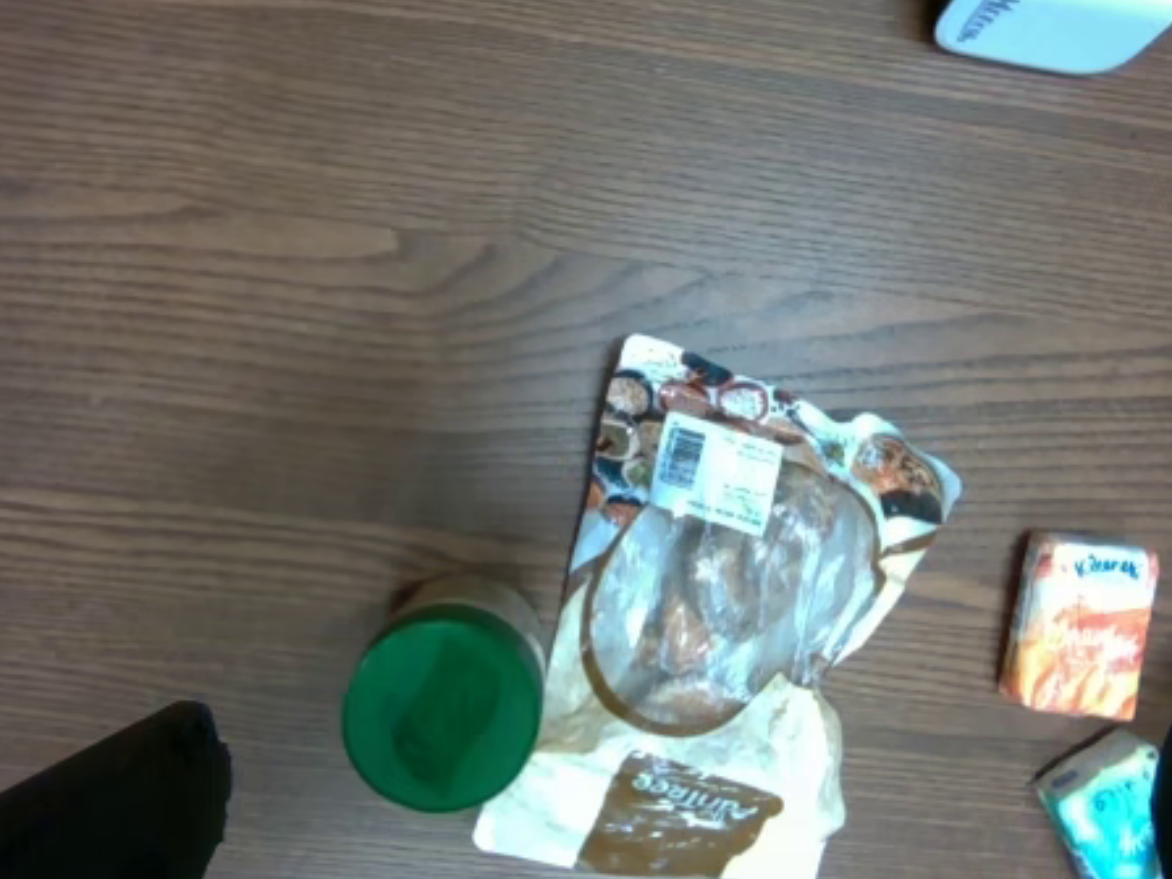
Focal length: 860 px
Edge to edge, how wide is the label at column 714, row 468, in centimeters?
about 4.8 cm

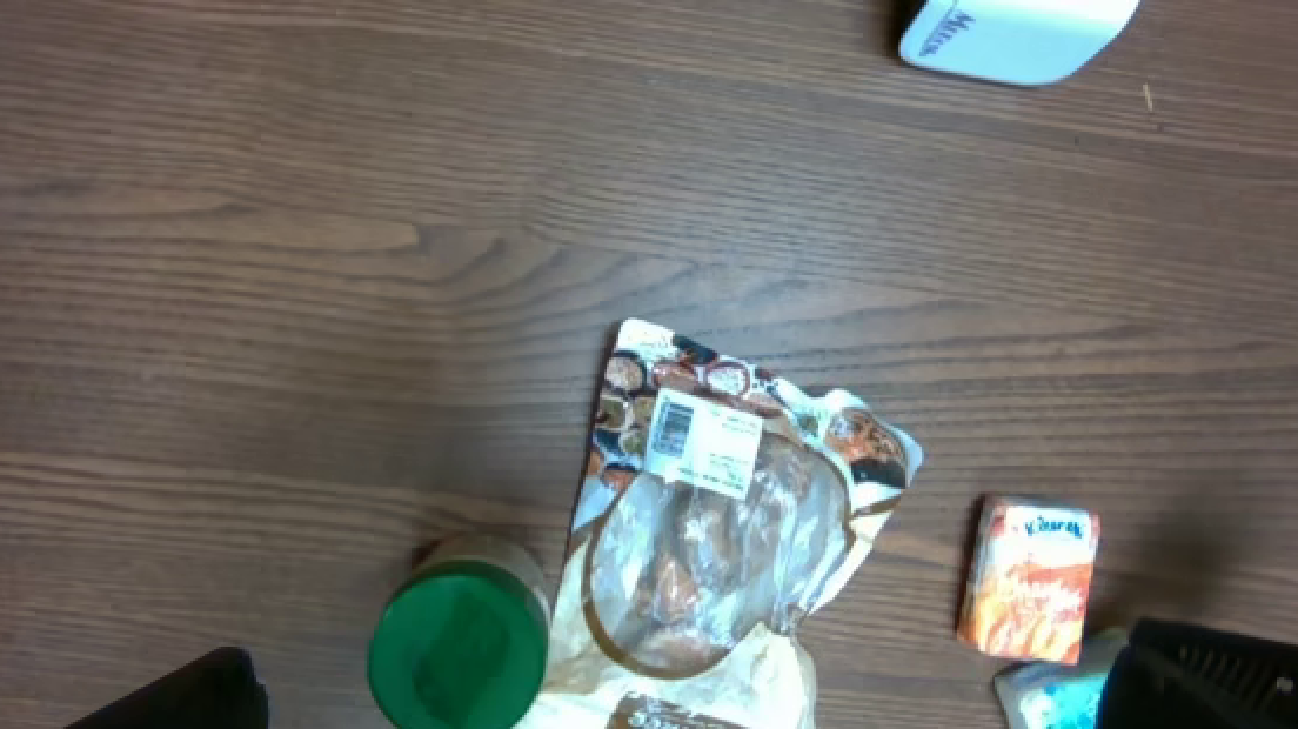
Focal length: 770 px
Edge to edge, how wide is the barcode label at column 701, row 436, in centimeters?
about 4.8 cm

